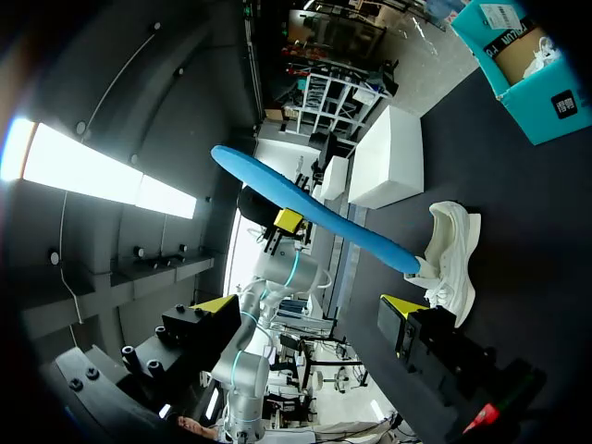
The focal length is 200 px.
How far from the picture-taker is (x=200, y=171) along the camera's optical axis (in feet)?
12.298

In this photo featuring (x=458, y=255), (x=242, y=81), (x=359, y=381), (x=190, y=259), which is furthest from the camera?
(x=190, y=259)

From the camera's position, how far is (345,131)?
4.710m

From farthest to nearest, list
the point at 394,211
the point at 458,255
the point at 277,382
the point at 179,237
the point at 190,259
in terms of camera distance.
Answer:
1. the point at 277,382
2. the point at 190,259
3. the point at 179,237
4. the point at 394,211
5. the point at 458,255

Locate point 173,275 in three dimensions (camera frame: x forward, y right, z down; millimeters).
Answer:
(2657, -2335, 811)

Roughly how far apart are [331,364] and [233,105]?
5141 millimetres

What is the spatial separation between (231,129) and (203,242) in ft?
10.621

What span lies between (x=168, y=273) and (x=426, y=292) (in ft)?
11.148

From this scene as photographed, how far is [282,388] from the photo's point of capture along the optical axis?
13.784 ft

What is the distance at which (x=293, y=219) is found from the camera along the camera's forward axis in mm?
224

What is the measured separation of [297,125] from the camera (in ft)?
15.396

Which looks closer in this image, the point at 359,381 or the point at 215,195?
the point at 359,381

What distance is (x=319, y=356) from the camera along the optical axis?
355.2cm

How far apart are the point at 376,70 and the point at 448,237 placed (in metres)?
3.592

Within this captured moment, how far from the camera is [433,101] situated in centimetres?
142.2

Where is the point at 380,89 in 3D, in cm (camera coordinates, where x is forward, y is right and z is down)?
(254.6, 120.5, -236.7)

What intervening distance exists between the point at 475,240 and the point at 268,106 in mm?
5057

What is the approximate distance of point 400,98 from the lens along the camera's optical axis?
85.89 inches

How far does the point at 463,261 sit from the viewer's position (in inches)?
11.57

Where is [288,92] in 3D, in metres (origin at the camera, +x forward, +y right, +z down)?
(3.069, -0.421, -2.586)

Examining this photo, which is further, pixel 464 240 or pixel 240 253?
pixel 240 253

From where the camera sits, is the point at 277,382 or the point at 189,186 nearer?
the point at 189,186

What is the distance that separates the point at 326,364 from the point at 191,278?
4.125 meters
